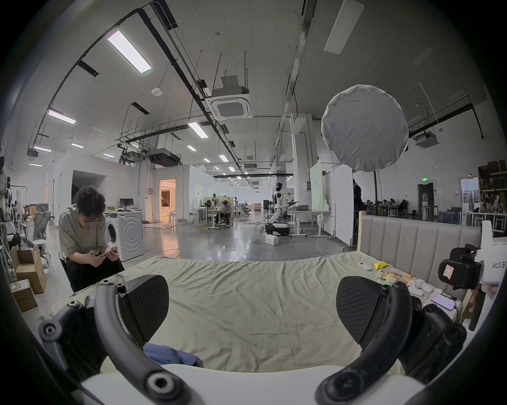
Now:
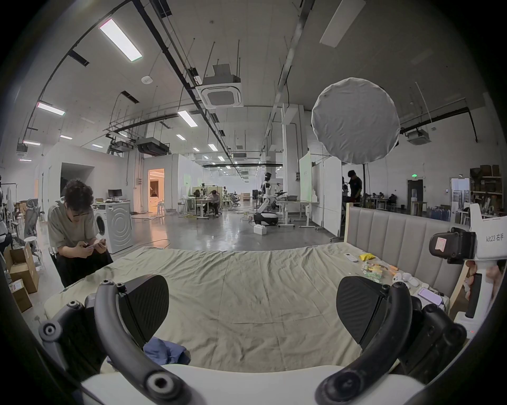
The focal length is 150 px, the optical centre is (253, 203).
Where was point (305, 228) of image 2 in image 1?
[317, 238]
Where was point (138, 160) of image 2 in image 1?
[149, 170]
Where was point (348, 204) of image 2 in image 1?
[360, 212]
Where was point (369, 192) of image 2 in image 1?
[380, 199]
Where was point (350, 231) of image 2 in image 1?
[363, 239]
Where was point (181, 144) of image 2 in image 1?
[191, 155]
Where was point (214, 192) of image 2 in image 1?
[225, 203]
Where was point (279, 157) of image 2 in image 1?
[290, 167]
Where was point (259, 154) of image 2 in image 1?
[270, 164]
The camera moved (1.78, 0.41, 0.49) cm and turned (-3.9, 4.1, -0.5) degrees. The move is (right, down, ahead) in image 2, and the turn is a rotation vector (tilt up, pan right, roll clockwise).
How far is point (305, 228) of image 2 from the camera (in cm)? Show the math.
Same point in image 1: (317, 238)
Lens distortion: small
With the camera's turn undone = (317, 238) rotated by (3.9, -4.1, 0.5) degrees = (304, 227)
Disparity in x = 304 - 305 = -1 px, too small to triangulate
Depth by eye ~ 390.1 cm
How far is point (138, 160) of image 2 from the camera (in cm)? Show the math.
Same point in image 1: (149, 170)
Lens distortion: too large to triangulate
Depth by eye ~ 604.8 cm
